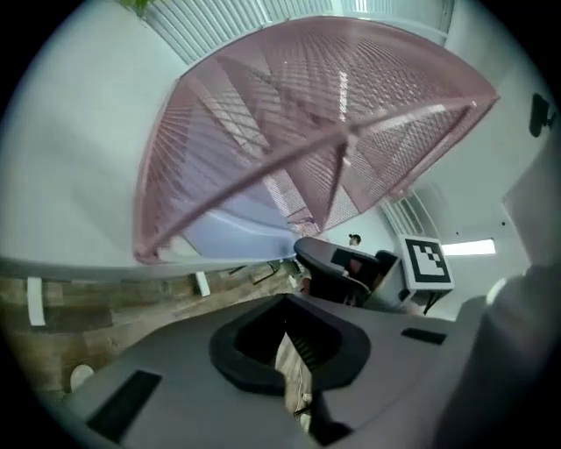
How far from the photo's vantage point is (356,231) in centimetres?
302.1

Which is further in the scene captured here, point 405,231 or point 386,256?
point 405,231

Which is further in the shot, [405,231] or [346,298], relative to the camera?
[405,231]

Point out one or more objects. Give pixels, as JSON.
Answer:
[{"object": "pale lavender notebook", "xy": [232, 230]}, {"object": "pink mesh desk organizer", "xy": [334, 113]}]

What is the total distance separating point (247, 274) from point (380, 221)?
3.328m

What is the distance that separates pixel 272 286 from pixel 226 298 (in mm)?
908

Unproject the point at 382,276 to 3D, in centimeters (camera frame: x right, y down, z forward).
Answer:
(11.0, 5.5, 12.0)

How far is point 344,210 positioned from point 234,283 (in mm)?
1220

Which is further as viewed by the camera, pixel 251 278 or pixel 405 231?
pixel 405 231

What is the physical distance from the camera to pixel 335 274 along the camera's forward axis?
12.9cm

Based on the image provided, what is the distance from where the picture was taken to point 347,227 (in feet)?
10.117

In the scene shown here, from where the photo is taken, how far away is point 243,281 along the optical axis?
1.288 metres

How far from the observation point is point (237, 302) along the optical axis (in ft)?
3.453

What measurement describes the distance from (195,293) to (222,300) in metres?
0.242

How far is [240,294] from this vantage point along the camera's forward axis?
1146 millimetres

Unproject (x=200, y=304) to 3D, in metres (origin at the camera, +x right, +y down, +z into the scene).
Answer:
(-0.550, 0.519, 0.726)

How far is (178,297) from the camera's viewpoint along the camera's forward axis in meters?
0.618

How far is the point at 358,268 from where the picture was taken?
0.136m
